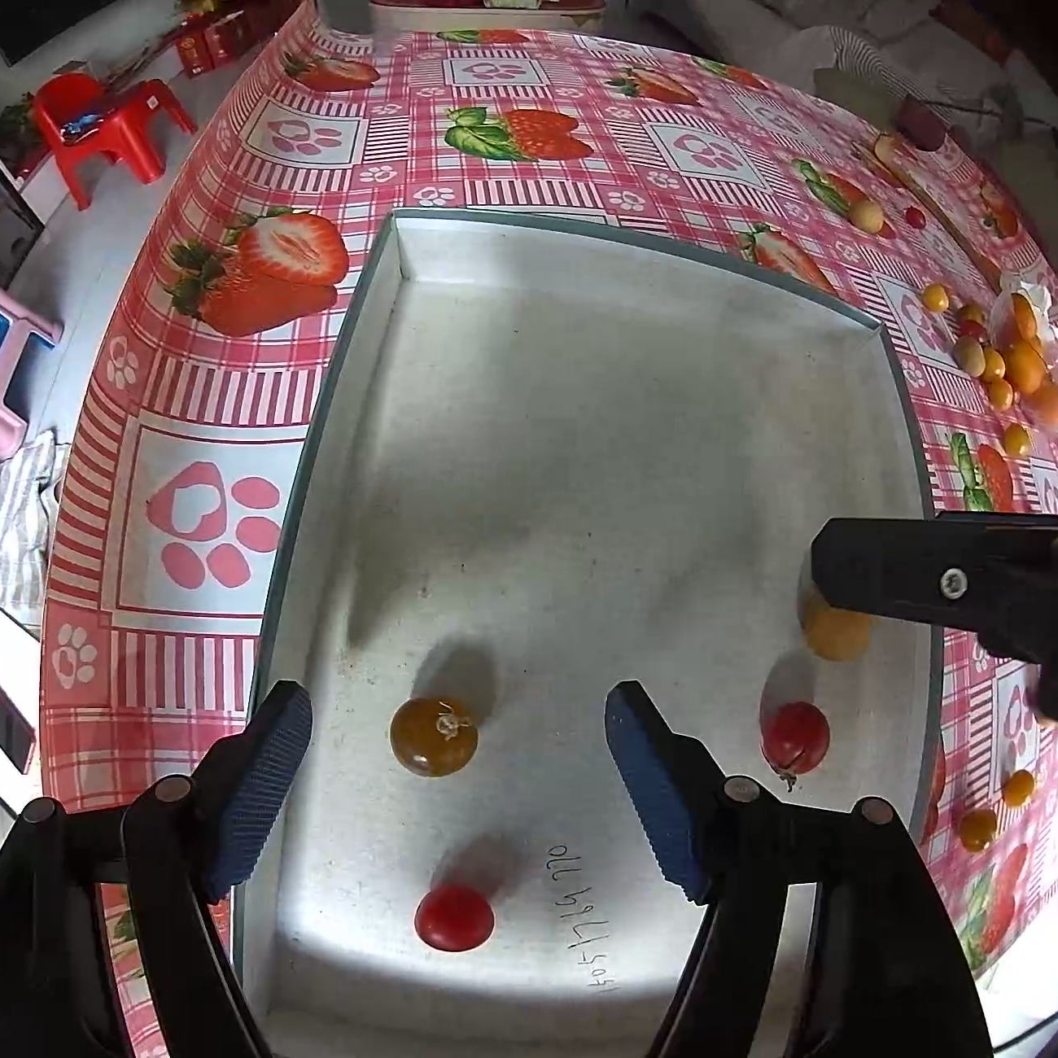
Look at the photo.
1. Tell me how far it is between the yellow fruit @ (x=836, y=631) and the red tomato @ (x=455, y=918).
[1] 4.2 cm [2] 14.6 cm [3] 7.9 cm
2
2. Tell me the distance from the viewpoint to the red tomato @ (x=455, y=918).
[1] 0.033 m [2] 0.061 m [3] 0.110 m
3
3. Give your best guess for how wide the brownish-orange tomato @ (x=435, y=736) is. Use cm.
2.3 cm.
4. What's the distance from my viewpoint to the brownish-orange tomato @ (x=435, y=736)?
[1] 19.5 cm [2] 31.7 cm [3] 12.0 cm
3
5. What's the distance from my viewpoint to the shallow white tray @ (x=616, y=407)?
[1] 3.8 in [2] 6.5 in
2
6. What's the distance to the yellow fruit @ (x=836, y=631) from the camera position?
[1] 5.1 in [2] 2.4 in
1
